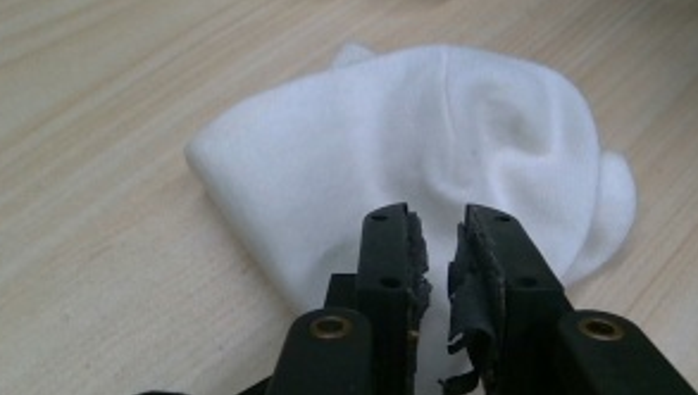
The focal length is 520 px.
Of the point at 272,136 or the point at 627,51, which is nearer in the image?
the point at 272,136

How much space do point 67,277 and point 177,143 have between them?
0.04 meters

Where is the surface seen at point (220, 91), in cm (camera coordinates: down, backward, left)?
(-3.1, -15.6, 3.7)

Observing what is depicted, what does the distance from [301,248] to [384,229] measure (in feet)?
0.08

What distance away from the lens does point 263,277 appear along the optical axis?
0.414 ft

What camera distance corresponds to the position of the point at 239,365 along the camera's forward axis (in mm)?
115

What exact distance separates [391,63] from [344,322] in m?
0.07

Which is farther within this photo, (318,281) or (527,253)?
(318,281)

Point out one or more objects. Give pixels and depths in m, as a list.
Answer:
- crumpled white sock (425, 153): 0.109 m

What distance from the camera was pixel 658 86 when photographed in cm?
15.9

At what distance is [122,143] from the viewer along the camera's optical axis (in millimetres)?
146

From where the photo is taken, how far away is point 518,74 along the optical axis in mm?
120

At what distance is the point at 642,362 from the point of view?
57mm

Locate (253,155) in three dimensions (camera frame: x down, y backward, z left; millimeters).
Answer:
(-10, -123, 22)

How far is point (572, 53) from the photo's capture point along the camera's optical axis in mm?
165

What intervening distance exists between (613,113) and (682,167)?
1.01 inches

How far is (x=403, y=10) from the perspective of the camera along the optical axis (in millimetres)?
174

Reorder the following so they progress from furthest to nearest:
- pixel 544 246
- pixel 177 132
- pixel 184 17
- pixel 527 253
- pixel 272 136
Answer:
pixel 184 17 → pixel 177 132 → pixel 272 136 → pixel 544 246 → pixel 527 253
